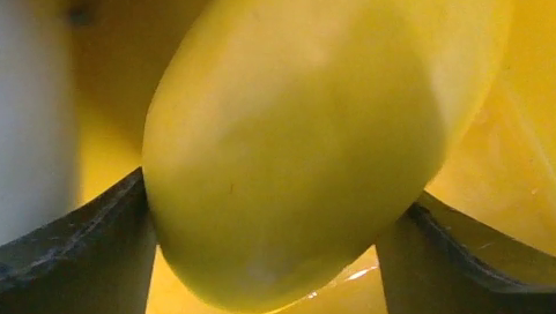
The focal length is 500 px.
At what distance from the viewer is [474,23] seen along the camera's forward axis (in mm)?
93

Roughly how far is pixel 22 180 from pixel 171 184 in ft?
0.140

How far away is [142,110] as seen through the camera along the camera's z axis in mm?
152

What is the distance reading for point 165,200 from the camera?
0.349 ft

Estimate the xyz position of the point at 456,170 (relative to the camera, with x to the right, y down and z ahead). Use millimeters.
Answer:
(54, 4, 152)

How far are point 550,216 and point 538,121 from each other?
3.2 cm

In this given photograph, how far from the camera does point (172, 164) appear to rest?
0.102m

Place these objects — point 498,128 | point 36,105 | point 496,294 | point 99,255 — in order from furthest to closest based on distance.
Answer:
point 498,128 > point 36,105 > point 99,255 > point 496,294

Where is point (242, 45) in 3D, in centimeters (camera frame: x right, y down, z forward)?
(-0.7, -2.1, 9.3)

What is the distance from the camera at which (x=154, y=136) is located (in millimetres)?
108

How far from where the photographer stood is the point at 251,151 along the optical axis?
0.096 metres

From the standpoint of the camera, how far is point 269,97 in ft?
0.303

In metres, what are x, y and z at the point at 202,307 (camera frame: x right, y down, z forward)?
(-0.026, 0.051, 0.174)

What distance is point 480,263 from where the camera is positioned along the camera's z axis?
0.080 meters

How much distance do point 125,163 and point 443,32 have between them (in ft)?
0.350

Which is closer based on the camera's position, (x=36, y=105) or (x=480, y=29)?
(x=480, y=29)

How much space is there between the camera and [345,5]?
8.7 cm

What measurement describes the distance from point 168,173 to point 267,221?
23 millimetres

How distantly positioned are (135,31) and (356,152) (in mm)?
83

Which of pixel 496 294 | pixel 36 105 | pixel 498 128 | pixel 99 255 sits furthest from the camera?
pixel 498 128

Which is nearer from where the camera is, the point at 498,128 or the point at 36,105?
the point at 36,105

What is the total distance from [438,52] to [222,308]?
0.074m

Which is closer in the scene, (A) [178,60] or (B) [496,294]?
(B) [496,294]
